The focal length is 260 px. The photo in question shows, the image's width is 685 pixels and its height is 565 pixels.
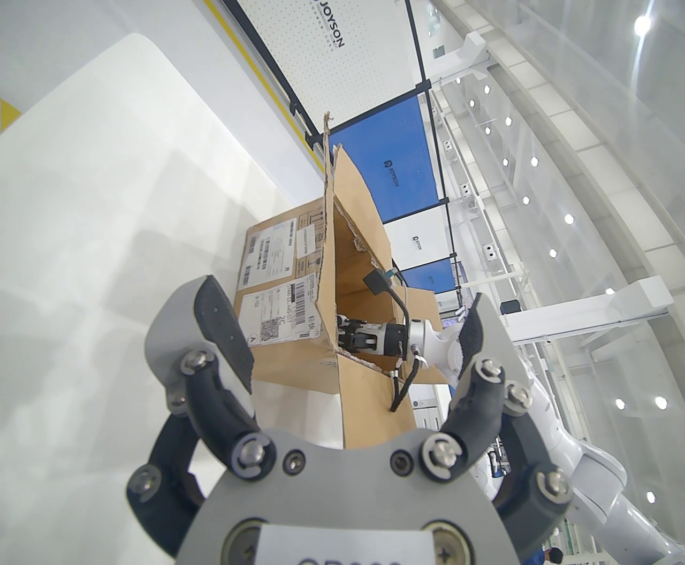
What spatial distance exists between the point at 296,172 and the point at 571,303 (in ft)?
21.60

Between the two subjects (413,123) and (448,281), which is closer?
(413,123)

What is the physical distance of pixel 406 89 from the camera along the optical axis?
2.07m

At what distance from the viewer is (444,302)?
608.6 cm

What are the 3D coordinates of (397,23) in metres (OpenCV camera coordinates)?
(0.329, -1.800, 1.664)

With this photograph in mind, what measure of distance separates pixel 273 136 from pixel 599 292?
23.022 ft

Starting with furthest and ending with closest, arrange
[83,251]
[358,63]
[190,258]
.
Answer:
[358,63], [190,258], [83,251]

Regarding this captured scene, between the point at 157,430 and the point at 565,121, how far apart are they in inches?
306.14

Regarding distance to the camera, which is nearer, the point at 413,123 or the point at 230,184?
the point at 230,184

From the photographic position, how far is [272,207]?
1.670 feet

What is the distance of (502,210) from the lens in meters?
6.87

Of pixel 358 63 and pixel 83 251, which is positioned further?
pixel 358 63

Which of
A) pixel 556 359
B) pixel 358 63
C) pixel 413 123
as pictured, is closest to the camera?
pixel 358 63

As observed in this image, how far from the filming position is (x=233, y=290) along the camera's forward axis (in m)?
0.37

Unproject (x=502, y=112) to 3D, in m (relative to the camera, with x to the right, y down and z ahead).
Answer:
(4.093, -4.574, 6.581)

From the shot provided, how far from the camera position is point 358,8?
1584mm

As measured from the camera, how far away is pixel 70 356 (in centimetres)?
18.9

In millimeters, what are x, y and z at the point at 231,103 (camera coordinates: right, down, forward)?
(-690, -1054, 1449)

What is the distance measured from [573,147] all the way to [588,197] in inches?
43.34

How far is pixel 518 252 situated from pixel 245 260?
7712mm

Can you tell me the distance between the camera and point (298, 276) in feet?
1.08

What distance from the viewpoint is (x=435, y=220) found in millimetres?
3556

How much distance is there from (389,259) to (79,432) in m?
0.57
